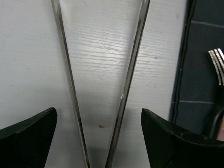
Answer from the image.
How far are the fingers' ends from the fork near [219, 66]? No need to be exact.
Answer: The fingertips are 6 inches from the fork near [219, 66].
